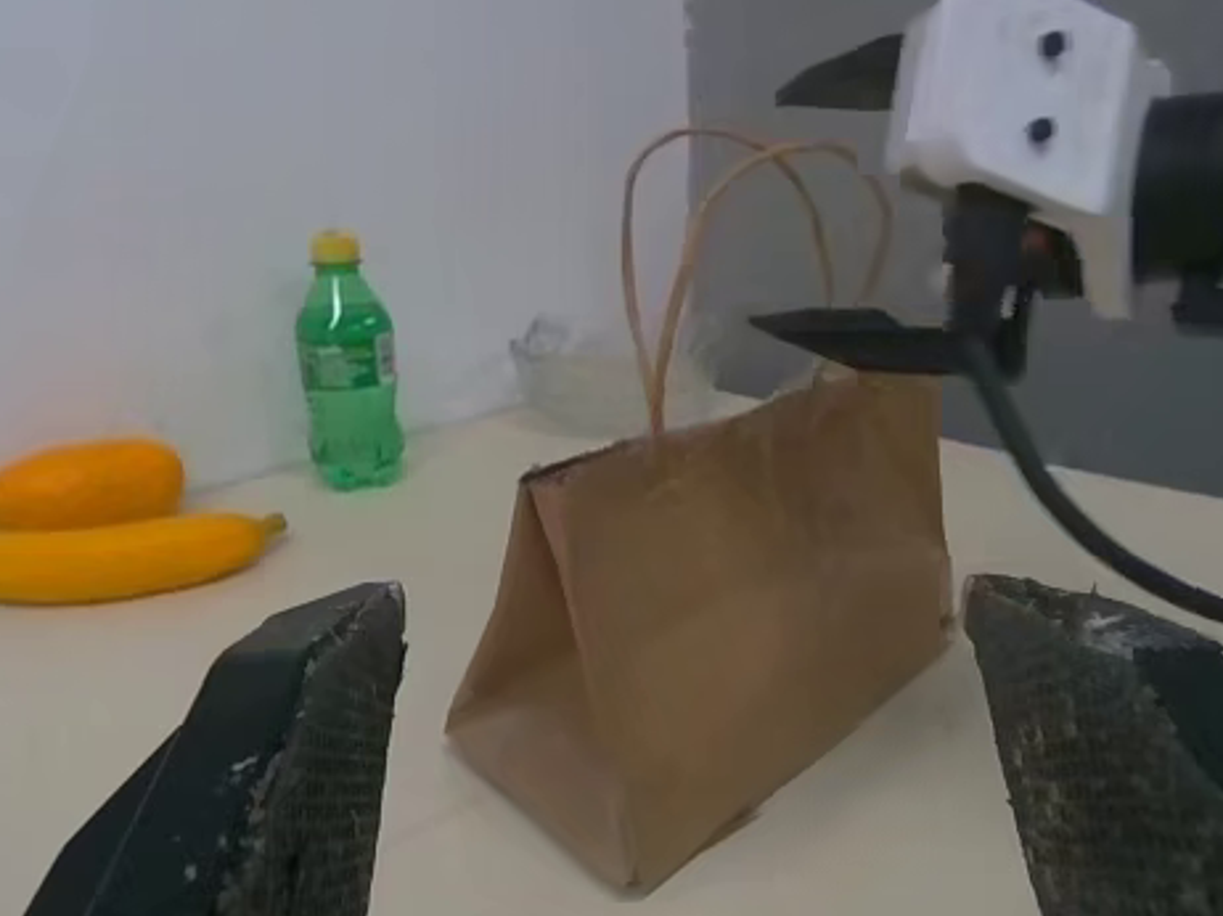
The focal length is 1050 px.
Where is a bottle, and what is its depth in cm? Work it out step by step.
Pixel: (348, 356)
Edges: (335, 230), (359, 488)
Apparent size = sqrt((359 - 335)^2 + (488 - 230)^2) = 259 px
Physical size ≈ 16.5 cm
Depth = focal length * physical size / apparent size = 1050 * 16.5 / 259 = 66.9 cm
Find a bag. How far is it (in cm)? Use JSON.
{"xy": [724, 591], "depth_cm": 33.7}
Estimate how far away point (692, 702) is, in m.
0.33
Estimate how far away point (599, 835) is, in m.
0.32
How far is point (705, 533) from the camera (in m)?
0.33
